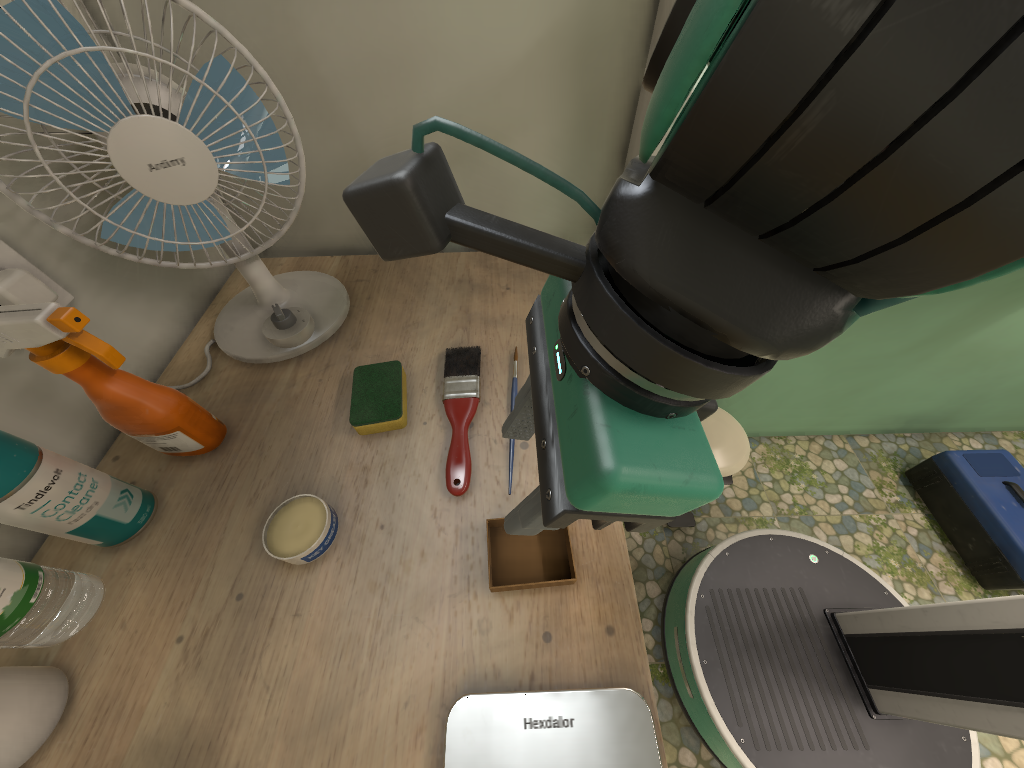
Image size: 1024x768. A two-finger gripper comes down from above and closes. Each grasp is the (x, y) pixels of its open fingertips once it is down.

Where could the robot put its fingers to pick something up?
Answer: [[277, 571], [333, 495]]

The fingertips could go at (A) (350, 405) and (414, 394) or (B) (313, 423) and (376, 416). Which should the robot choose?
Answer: A

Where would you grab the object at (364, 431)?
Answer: [[350, 428], [413, 395]]

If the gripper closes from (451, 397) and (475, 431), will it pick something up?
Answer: No

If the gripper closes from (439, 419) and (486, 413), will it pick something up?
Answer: Yes

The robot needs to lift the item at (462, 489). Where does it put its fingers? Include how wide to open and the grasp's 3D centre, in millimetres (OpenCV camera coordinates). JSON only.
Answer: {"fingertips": [[438, 415], [487, 412]], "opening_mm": 65, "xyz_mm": [-66, 40, 484]}

